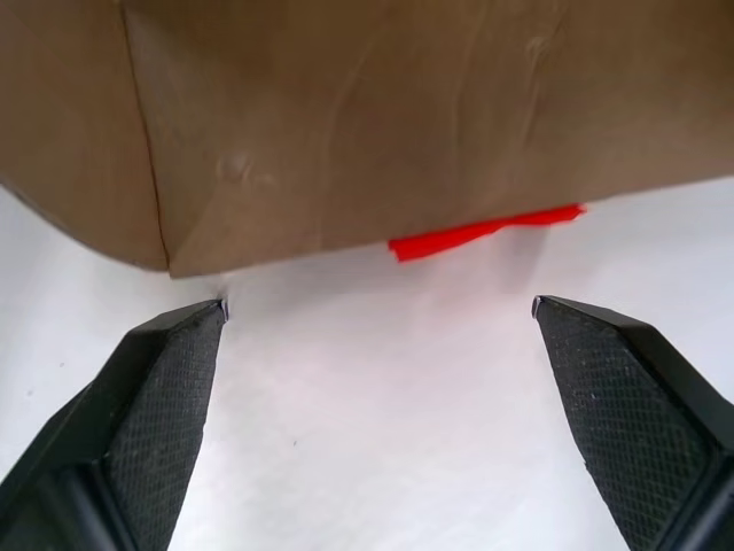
Point (x=146, y=148) has a depth from the camera of four inches.
The distance from the camera to point (x=583, y=412) is three inches.
Measured from the camera, point (x=118, y=47) is three inches away.
